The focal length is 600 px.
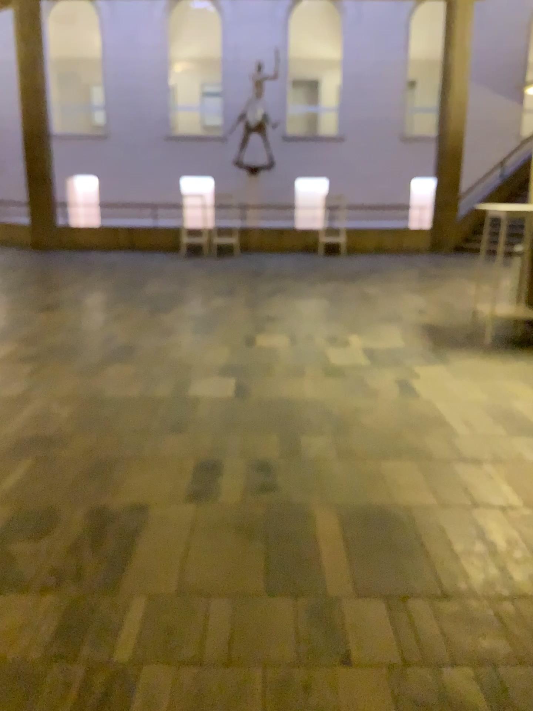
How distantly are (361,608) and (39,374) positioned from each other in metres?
3.13

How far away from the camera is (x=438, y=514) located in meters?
2.58

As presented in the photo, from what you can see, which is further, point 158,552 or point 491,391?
point 491,391

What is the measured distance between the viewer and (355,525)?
249 cm

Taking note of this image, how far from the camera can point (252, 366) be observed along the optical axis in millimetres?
4605

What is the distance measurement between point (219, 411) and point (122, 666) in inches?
81.2

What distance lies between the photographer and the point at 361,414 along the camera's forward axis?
3.71 m

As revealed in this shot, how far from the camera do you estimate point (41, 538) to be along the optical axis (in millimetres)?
2375

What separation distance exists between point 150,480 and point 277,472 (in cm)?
61

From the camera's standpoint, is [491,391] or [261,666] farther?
[491,391]

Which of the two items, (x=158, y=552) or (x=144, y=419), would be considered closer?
(x=158, y=552)

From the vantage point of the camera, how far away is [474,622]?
6.36 feet

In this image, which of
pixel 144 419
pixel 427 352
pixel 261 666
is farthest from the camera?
pixel 427 352

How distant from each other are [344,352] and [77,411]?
2.22 m

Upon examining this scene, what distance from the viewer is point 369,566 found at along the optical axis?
222 cm

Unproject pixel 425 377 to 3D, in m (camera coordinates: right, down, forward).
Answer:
(1.16, 0.22, 4.38)

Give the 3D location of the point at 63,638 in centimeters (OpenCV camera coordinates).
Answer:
(-62, 89, 185)

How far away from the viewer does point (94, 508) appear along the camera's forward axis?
2602 millimetres

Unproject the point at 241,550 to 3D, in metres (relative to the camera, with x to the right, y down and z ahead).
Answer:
(-0.09, 0.77, 2.31)

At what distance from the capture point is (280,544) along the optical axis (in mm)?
2354

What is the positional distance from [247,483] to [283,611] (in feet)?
2.94

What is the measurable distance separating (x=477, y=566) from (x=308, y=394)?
6.36 feet

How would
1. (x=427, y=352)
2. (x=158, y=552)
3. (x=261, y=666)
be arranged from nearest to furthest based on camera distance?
(x=261, y=666) < (x=158, y=552) < (x=427, y=352)
